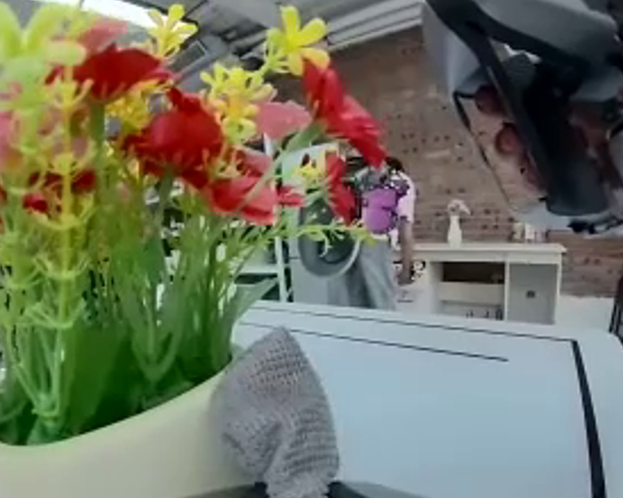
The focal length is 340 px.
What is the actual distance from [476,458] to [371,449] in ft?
0.196

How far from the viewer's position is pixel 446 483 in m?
0.140

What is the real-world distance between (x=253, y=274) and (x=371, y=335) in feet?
9.423

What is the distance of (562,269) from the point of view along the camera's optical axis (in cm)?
233.1

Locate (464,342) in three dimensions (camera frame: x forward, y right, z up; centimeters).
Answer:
(32.7, 15.8, -9.1)

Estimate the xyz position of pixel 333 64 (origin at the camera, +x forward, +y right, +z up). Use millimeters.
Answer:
(3158, 209, 1744)

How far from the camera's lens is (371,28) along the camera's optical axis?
272.5 cm

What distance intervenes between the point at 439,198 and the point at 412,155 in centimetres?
42.9

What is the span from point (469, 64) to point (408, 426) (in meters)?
0.198

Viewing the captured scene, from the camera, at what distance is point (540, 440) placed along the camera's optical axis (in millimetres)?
163

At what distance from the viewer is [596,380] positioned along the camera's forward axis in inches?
8.70

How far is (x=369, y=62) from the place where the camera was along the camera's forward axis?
296.6 centimetres

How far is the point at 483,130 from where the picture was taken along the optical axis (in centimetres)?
16.5

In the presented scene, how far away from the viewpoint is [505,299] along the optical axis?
7.192 ft

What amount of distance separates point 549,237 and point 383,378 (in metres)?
2.741

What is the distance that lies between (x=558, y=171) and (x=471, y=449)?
0.153 meters

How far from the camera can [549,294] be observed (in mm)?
2078

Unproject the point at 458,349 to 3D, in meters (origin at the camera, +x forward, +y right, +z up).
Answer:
(0.310, 0.144, -0.093)
